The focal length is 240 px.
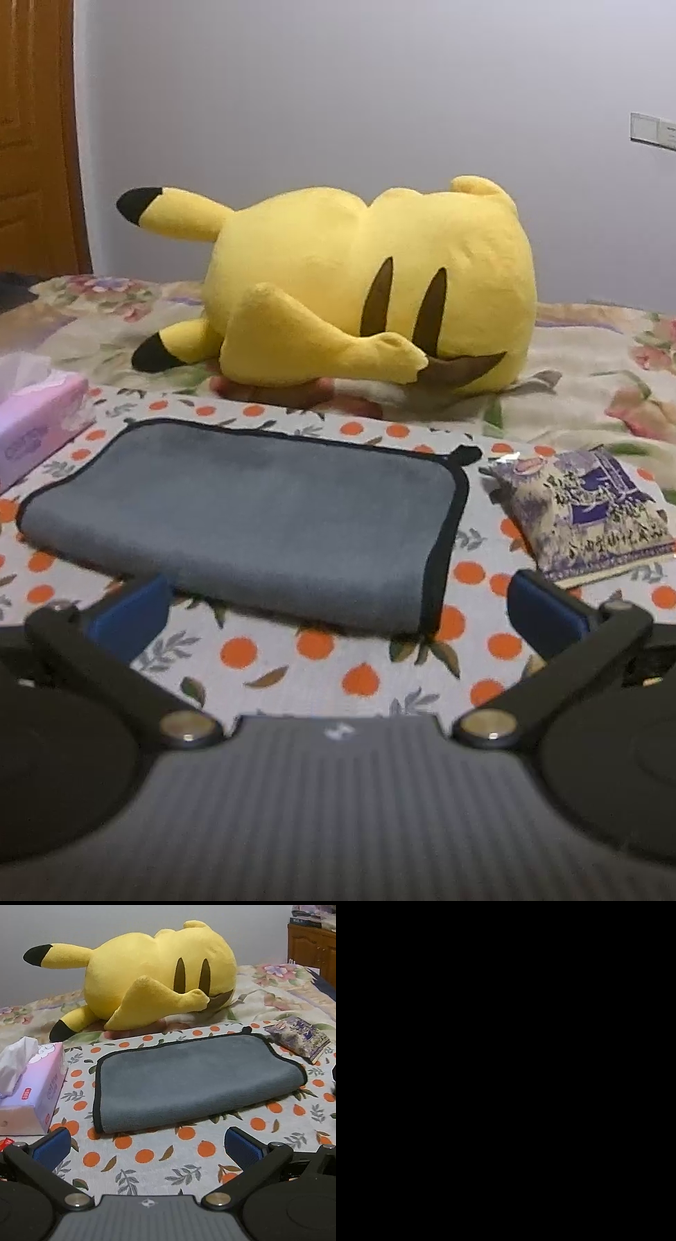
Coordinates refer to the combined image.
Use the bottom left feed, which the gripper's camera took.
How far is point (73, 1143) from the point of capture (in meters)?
0.27

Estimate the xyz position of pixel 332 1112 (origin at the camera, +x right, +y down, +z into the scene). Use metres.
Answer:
(0.239, 0.056, 0.281)

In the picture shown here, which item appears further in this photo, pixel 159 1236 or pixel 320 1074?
pixel 320 1074

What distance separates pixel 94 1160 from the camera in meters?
0.25

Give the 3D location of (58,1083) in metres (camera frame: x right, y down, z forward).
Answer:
(-0.169, 0.017, 0.342)

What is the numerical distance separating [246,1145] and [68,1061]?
1.276ft

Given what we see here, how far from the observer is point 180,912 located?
4.342ft

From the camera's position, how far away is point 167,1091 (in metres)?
0.31

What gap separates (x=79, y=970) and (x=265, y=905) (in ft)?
4.74

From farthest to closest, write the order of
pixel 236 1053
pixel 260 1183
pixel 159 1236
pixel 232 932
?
pixel 232 932 → pixel 236 1053 → pixel 260 1183 → pixel 159 1236

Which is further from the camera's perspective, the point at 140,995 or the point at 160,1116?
the point at 140,995

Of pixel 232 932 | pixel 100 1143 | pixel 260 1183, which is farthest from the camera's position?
pixel 232 932

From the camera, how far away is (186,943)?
0.51 m

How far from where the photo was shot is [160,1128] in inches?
11.24

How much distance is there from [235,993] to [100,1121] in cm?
61.4

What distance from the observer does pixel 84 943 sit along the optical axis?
1.32 meters

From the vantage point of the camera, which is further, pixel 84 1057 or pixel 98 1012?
pixel 98 1012

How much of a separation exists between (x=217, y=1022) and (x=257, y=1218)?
56.6cm

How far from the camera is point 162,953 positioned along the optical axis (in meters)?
0.51

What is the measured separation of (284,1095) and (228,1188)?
29.3 cm

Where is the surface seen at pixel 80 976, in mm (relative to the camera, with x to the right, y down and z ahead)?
(-579, -648, 1434)

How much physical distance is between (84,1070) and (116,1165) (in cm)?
20.7

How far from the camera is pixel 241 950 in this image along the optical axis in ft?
5.11
